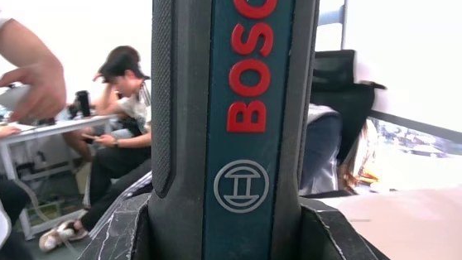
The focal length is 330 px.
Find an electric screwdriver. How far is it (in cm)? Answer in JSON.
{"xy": [234, 31], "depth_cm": 5.9}
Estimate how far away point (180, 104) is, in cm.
6.4
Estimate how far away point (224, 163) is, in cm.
6.5
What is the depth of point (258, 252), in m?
0.072
